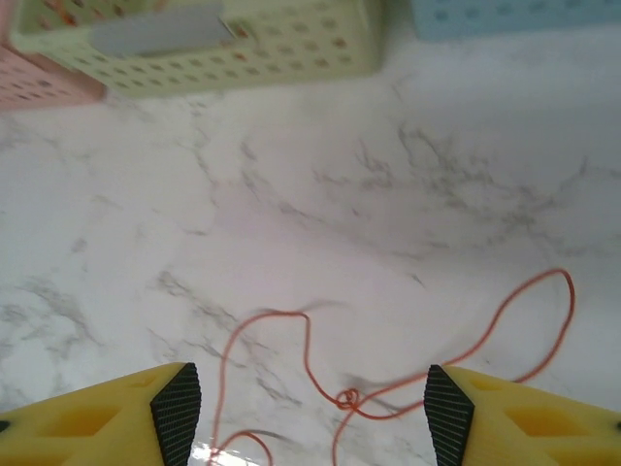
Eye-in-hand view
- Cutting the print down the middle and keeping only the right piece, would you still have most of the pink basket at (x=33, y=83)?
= no
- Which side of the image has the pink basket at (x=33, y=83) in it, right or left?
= left
